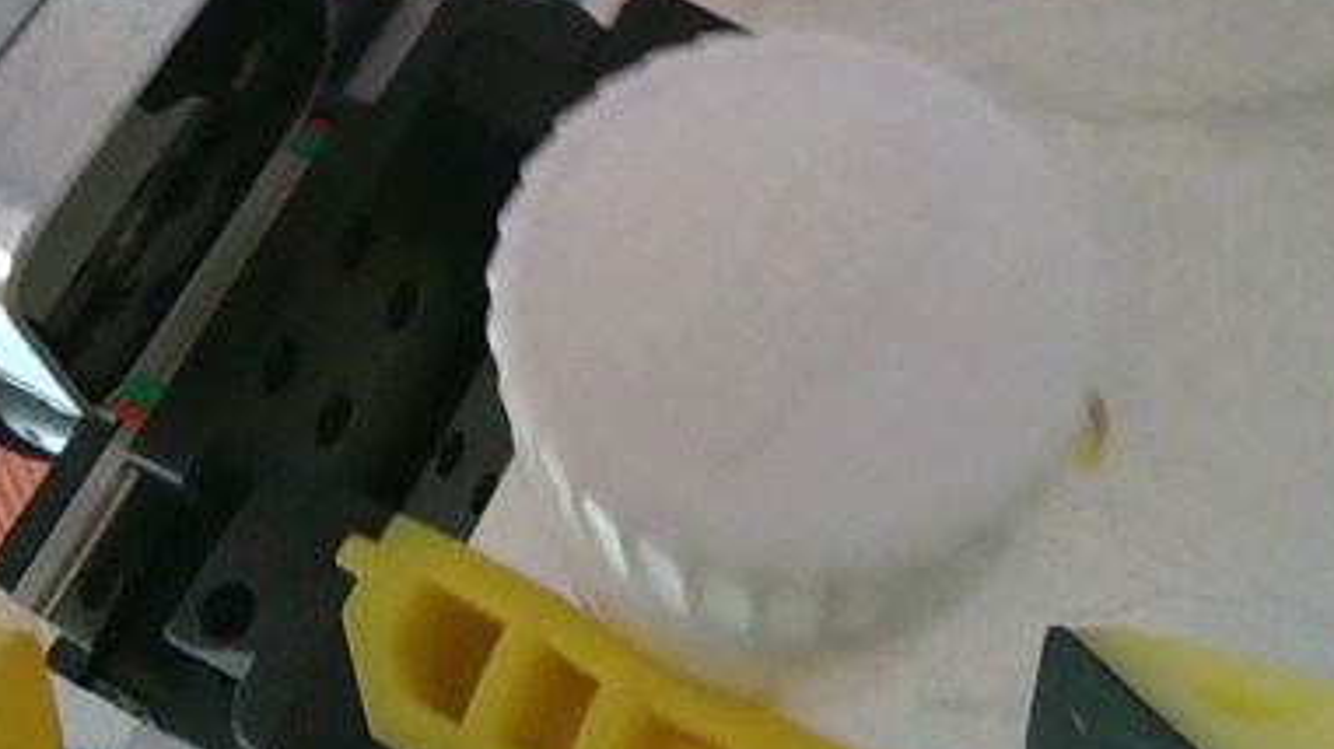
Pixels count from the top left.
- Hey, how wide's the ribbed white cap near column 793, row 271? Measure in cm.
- 3.9cm
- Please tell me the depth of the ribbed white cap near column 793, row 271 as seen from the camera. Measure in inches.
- 3.6in
